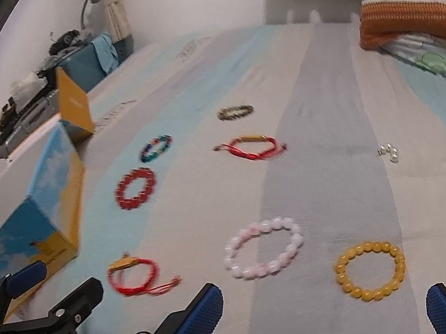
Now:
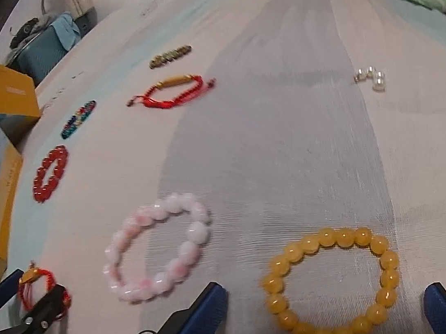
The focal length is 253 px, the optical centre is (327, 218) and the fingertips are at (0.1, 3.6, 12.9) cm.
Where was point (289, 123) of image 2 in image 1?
[342, 181]
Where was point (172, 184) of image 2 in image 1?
[271, 212]
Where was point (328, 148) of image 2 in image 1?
[366, 198]
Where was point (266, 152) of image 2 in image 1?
[331, 198]
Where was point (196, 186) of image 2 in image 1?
[290, 214]
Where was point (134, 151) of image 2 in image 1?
[233, 186]
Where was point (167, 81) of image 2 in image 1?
[246, 137]
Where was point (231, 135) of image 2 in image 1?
[307, 186]
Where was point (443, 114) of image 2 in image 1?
[435, 177]
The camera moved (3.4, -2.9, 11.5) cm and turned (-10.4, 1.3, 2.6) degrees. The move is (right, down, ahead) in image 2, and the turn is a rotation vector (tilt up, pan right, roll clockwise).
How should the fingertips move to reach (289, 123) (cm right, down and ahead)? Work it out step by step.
Match in image 1: (342, 181)
Lens distortion: small
With the camera's turn undone = (342, 181) rotated by (10.4, -1.3, -2.6) degrees = (334, 132)
Parallax in x = 334 − 289 = 45 px
Pixels from centre = 334 − 327 = 7 px
Depth = (focal length × move right − pixels from centre × move ahead) ÷ parallax = (253 × 3.4 − 7 × 11.5) ÷ 45 = (860.2 − 80.5) ÷ 45 = 779.7 ÷ 45 = 17.3 cm
Right of the camera ≈ -2.7 cm
Down from the camera ≈ -6.9 cm
From the fingertips = (right, down, depth) − fingertips = (-2.7, -6.9, 17.3) − (0.1, 3.6, 12.9) = (-2.8, -10.5, 4.4) cm
Would the fingertips close on that exact spot? no
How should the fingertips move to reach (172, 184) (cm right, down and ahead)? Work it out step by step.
Match in image 1: (271, 212)
Lens distortion: too large to triangulate
Estimated depth ≈ 14.0 cm
Right of the camera ≈ -10.0 cm
Down from the camera ≈ -2.1 cm
From the fingertips = (right, down, depth) − fingertips = (-10.0, -2.1, 14.0) − (0.1, 3.6, 12.9) = (-10.1, -5.7, 1.1) cm
Would the fingertips close on that exact spot? no
